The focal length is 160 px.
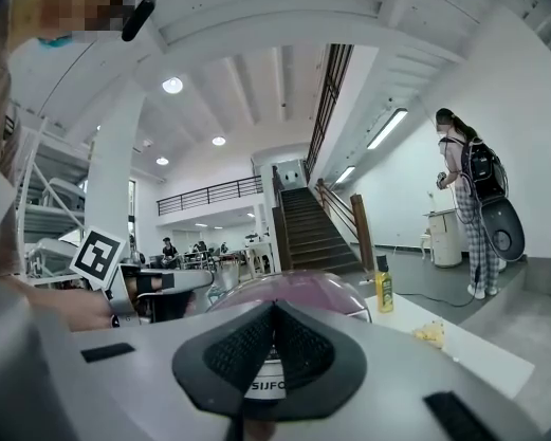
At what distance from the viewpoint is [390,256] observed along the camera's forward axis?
2958mm

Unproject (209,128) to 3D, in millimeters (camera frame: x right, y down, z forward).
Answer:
(-3003, -4213, 6449)

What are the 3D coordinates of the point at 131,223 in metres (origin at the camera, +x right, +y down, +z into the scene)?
(-6.143, 0.119, 5.488)

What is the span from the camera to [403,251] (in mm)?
2995

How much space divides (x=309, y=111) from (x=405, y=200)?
617.5 centimetres

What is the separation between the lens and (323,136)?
149.28 inches

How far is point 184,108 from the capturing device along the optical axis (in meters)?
4.893

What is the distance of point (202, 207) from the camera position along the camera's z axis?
6954mm

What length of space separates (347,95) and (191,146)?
7.781 meters

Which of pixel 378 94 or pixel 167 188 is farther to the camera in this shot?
pixel 167 188

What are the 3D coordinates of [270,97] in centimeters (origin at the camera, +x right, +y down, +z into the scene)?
(-23.4, -511.2, 570.9)

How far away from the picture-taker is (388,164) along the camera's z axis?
9.940ft

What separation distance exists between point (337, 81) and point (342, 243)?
307.4cm

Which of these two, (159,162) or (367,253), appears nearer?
(367,253)

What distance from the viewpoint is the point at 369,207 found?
4.285 m

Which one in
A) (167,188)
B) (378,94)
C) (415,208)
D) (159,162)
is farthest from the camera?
(167,188)

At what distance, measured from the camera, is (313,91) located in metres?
5.352

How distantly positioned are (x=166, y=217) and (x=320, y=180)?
281.47 inches

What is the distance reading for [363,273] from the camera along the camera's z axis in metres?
2.332

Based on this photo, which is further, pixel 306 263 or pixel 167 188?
pixel 167 188

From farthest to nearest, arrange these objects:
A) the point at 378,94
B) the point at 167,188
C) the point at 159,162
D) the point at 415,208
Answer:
the point at 167,188 > the point at 159,162 > the point at 415,208 > the point at 378,94

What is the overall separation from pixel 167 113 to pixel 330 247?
285.51 inches

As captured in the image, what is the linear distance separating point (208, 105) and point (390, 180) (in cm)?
676.3
